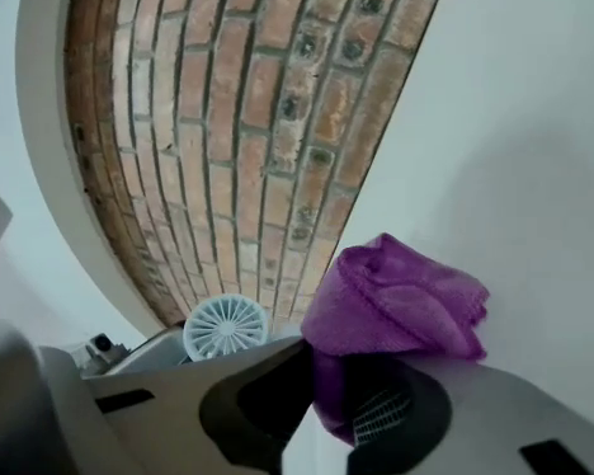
So how far away from us is the fan @ (225, 325) in this picture?
Answer:
Close to 12 cm.
Would the spot at pixel (491, 163) be more than 6 cm from the camera in this shot? Answer yes or no.
Answer:
Yes
Distance, the fan @ (225, 325) to the spot at pixel (491, 163)?
Answer:
I get 21 cm.
